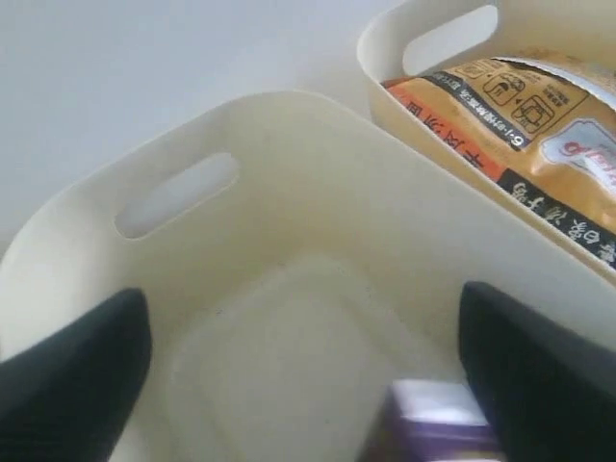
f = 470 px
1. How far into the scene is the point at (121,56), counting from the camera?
23.0 cm.
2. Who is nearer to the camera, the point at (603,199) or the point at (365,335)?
The point at (603,199).
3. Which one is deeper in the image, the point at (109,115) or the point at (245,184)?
The point at (245,184).
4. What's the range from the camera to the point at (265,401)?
29.3 cm.
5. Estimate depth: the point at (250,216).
32.0 cm.
